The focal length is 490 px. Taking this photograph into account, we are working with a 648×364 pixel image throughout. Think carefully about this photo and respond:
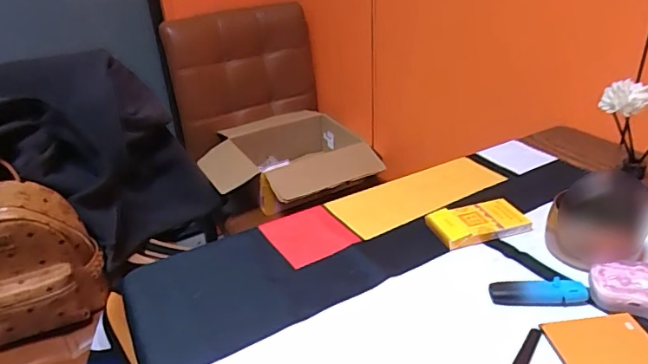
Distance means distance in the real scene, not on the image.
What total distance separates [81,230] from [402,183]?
585 millimetres

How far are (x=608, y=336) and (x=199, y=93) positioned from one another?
111.3cm

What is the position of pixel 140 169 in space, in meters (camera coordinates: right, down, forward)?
(-0.388, -0.027, 1.044)

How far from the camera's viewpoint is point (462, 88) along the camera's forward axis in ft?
6.042

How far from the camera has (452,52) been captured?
1.626 m

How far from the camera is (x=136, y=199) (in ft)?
3.444

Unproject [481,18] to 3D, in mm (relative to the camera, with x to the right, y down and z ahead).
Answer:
(487, -504, 1517)

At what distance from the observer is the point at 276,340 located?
437mm

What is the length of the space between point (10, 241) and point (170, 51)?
2.220 feet

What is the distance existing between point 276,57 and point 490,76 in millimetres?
816

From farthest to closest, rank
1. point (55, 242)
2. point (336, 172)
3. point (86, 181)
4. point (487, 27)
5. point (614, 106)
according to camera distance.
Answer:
1. point (487, 27)
2. point (336, 172)
3. point (86, 181)
4. point (55, 242)
5. point (614, 106)

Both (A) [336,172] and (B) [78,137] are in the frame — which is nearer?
(B) [78,137]

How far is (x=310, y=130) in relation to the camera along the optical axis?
1361 millimetres

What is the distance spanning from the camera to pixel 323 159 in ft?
3.731

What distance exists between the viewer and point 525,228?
547mm

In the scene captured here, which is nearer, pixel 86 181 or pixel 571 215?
pixel 571 215

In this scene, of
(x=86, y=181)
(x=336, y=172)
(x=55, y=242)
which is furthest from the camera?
(x=336, y=172)

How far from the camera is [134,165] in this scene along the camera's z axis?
1.034 meters

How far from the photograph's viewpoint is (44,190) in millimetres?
830

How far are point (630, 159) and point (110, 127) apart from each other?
898mm

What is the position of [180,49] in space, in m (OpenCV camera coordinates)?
(-0.373, -0.345, 1.283)

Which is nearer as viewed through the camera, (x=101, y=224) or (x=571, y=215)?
(x=571, y=215)

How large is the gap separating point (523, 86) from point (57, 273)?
62.47 inches
